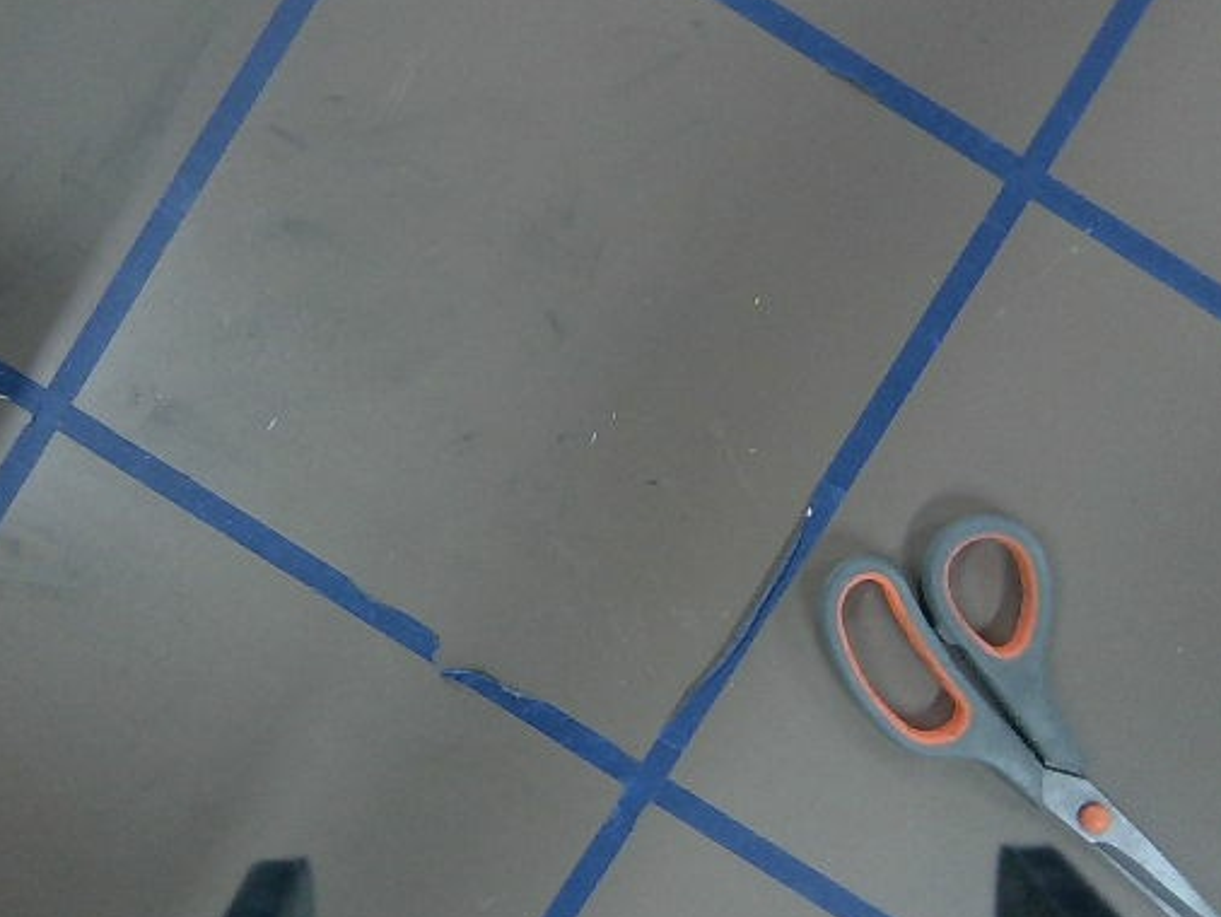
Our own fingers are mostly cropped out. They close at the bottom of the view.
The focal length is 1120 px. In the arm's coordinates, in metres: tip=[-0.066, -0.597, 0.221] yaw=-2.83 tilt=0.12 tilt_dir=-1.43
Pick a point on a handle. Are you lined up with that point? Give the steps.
Handle: at (1012, 667)
Spot straight below the gripper: (594, 652)
Offset right in the picture ≈ 0.137 m
Offset up in the picture ≈ -0.006 m
Picture right, in the arm's axes = (cos(yaw), sin(yaw)) = (cos(-2.83), sin(-2.83)) = (-0.952, -0.307)
Picture up, in the arm's axes = (-sin(yaw), cos(yaw)) = (0.307, -0.952)
Move = offset right · picture right + offset up · picture up = 0.137 · (-0.952, -0.307) + (-0.006) · (0.307, -0.952) = (-0.132, -0.036) m
Goal = tip + move = (-0.066, -0.597) + (-0.132, -0.036) = (-0.198, -0.633) m
Distance to move = √((-0.132)² + (-0.036)²) = 0.137 m
Lined up (within 0.02 m)? 0.137 ≥ 0.02, so no
